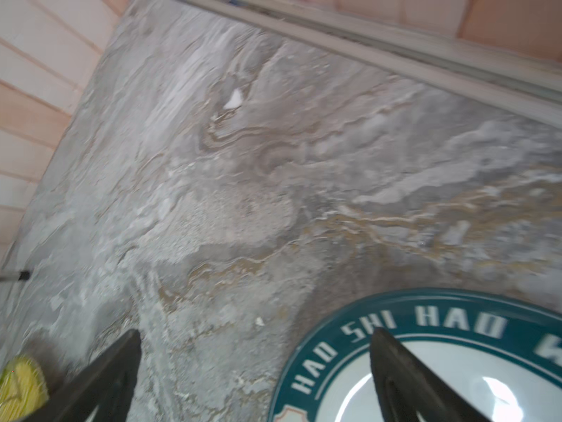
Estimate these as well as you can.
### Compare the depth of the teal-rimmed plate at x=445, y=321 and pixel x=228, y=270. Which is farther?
pixel x=228, y=270

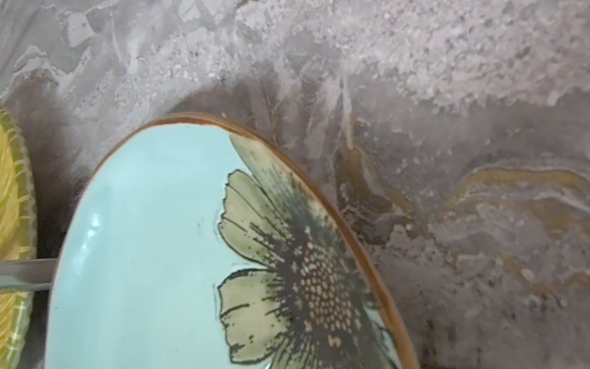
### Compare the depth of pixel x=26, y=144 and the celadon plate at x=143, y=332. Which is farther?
pixel x=26, y=144

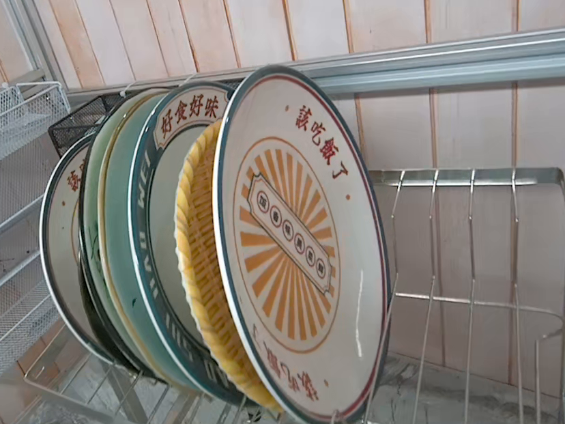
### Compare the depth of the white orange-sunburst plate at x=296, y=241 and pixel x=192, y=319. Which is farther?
the white orange-sunburst plate at x=296, y=241

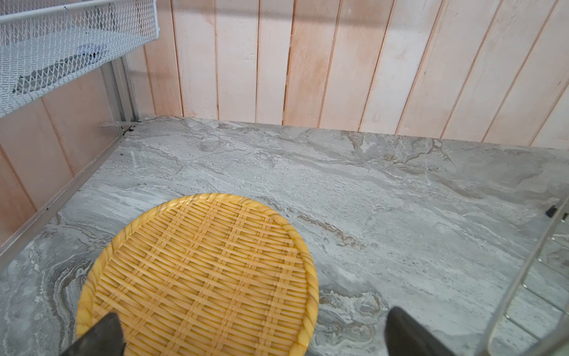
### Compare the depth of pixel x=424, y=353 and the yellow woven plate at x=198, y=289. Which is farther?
the yellow woven plate at x=198, y=289

